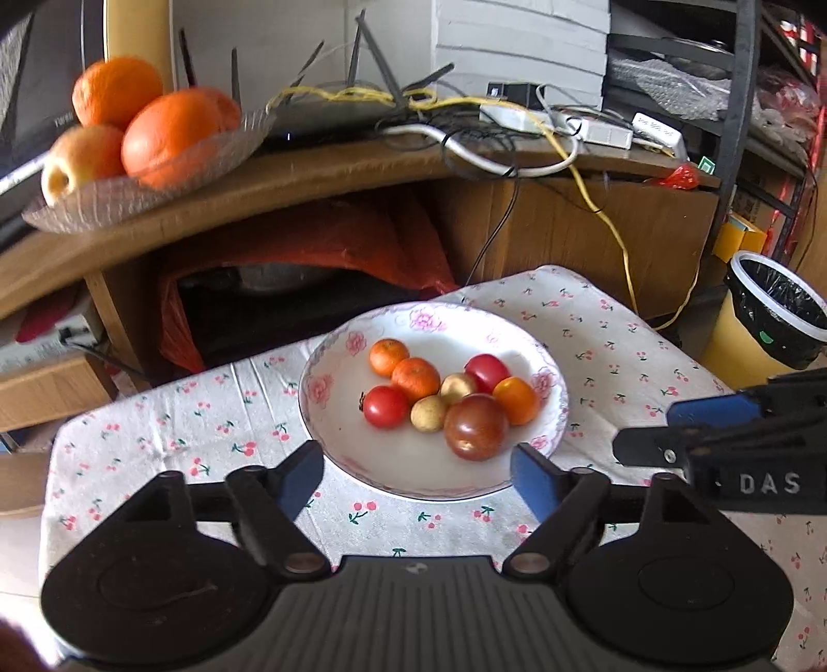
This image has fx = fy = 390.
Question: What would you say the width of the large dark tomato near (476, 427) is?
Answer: 3.9 cm.

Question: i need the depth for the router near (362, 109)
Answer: 38.3 cm.

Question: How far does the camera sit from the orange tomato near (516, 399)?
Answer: 24.1 cm.

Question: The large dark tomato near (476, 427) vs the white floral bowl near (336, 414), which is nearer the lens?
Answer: The large dark tomato.

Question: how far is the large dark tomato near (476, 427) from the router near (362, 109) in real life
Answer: 38.4 cm.

